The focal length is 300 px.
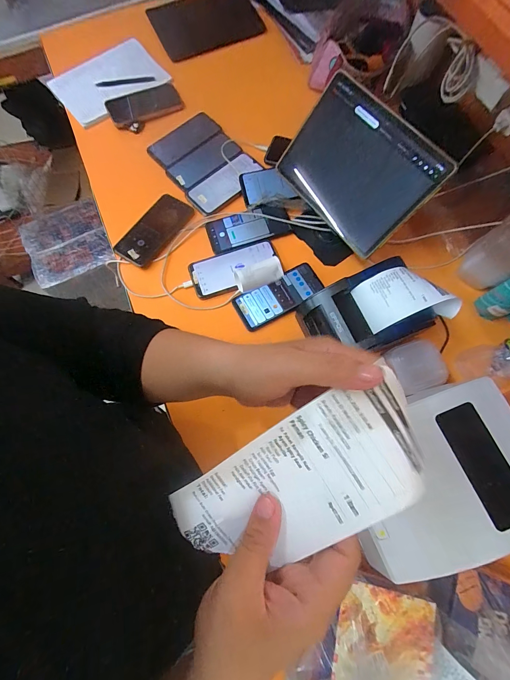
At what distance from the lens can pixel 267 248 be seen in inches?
23.86

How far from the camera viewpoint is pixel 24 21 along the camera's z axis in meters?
1.098

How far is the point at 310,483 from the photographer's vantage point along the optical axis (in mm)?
187

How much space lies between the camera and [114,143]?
0.715 m

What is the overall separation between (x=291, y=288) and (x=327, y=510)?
1.425 feet

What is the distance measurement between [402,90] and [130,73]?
25.03 inches

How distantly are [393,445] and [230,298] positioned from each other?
438 millimetres

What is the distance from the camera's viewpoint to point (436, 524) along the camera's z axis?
317 millimetres

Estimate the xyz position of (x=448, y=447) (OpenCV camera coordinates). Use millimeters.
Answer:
(212, 122, 333)

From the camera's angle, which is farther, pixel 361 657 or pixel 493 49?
pixel 493 49

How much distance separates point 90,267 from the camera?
117.8 cm

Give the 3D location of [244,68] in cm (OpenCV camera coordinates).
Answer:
(-3.4, -70.5, 84.1)

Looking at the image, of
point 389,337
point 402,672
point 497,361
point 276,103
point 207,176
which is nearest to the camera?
point 402,672

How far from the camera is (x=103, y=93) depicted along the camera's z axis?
0.793 meters

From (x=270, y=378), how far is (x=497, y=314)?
1.788ft

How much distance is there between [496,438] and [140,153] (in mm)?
862

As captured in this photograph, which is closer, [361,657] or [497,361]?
[361,657]

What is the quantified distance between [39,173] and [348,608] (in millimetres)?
2043

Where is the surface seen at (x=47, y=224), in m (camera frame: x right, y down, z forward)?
(-0.870, -0.471, 1.240)

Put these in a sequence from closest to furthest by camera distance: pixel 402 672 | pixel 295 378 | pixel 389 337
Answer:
pixel 295 378 < pixel 402 672 < pixel 389 337

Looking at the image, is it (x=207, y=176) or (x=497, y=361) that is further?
(x=207, y=176)

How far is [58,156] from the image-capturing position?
1.445 metres

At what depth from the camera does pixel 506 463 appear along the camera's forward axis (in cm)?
33.8
